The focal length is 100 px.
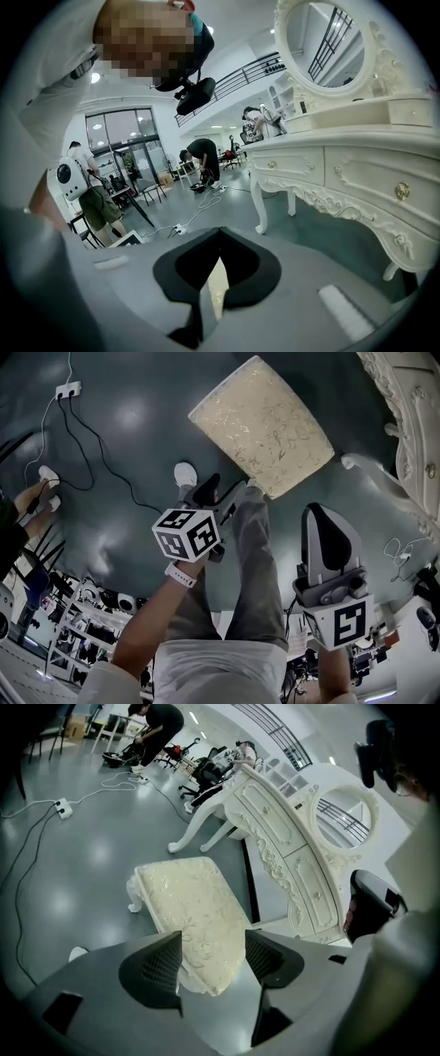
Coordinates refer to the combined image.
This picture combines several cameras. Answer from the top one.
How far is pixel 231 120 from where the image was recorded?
5210mm

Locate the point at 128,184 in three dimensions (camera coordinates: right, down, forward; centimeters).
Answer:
(-405.0, 46.8, 372.7)

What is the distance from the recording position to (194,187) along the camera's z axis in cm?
244.8

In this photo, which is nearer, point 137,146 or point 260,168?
point 260,168

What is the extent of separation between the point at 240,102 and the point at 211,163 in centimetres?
300.3

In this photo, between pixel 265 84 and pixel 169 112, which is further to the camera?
pixel 169 112

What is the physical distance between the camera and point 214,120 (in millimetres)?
4969

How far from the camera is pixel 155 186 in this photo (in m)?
2.502

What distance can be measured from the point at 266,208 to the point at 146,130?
20.015 ft

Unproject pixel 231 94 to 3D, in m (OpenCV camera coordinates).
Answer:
(0.489, -3.149, 3.564)

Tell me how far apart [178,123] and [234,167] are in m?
4.641

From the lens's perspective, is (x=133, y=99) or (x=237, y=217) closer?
(x=237, y=217)

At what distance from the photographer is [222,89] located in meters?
3.684

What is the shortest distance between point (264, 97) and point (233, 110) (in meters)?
1.443

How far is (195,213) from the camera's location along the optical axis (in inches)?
59.84

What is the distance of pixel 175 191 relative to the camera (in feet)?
10.059

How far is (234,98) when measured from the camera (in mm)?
3575
